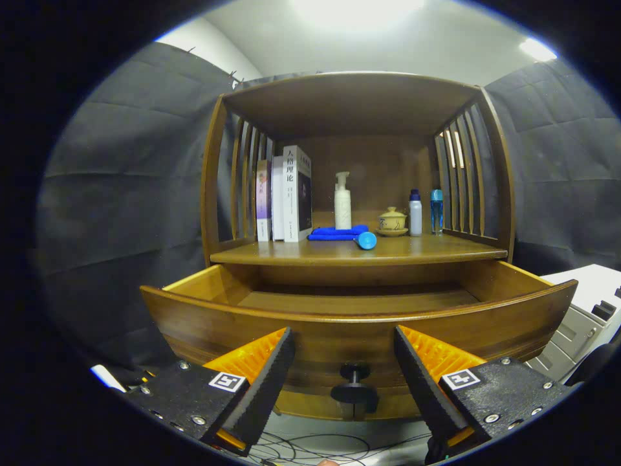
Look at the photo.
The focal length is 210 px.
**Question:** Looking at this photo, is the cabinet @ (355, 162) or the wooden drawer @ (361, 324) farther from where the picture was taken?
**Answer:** The cabinet

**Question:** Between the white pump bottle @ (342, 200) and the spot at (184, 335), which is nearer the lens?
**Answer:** The spot at (184, 335)

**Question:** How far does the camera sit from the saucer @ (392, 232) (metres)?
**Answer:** Approximately 0.496 m

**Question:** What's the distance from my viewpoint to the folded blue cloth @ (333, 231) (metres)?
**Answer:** Approximately 0.505 m

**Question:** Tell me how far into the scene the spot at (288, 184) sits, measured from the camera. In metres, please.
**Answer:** Approximately 0.482 m

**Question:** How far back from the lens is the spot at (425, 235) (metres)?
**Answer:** Approximately 0.494 m

